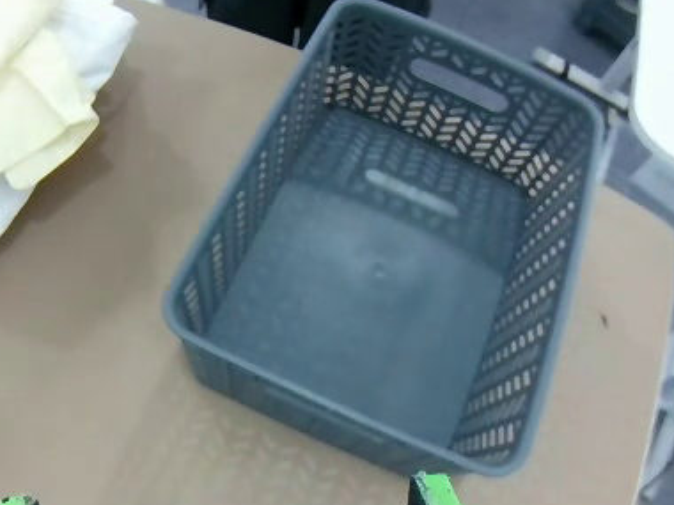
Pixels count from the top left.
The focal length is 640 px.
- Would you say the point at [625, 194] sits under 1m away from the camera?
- no
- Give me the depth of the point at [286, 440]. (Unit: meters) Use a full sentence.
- From the viewpoint of this photo, the point at [286, 440] is 0.444m away.
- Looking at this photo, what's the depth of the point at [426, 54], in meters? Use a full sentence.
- From where the picture was taken, the point at [426, 54] is about 0.499m away.
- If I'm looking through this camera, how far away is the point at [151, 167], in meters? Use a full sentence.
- Relative to the camera, the point at [151, 167] sits at a depth of 0.522m.
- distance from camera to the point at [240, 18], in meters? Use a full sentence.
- The photo places the point at [240, 18] at a depth of 0.884m.
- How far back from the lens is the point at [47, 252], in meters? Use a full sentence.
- The distance between the camera and the point at [47, 252] comes out to 0.472m.
